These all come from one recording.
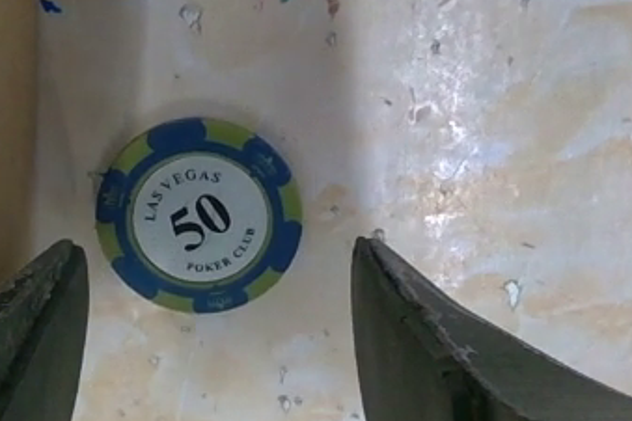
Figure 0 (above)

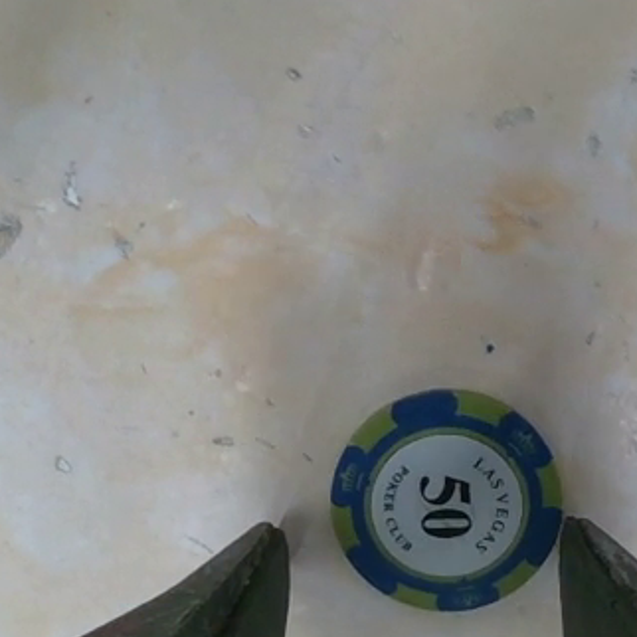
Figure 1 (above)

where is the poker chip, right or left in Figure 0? left
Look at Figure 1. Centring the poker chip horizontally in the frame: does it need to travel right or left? left
